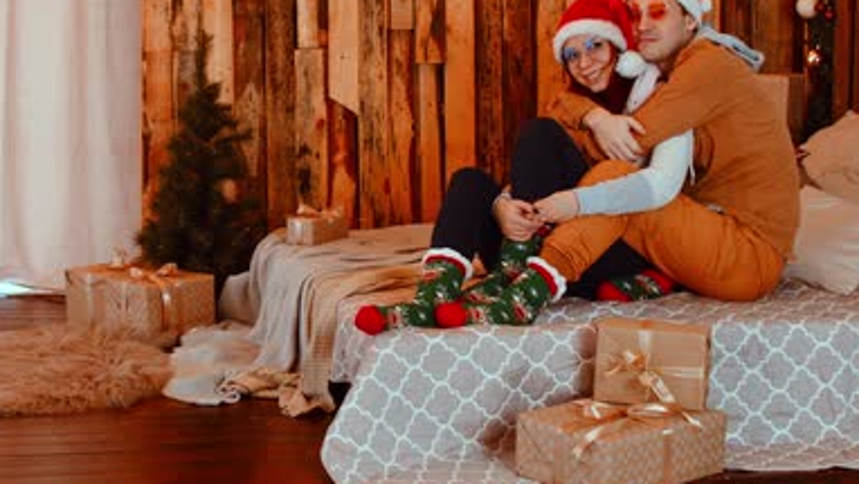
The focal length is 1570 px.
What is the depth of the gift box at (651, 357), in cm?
333.6
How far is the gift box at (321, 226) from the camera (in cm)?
498.8
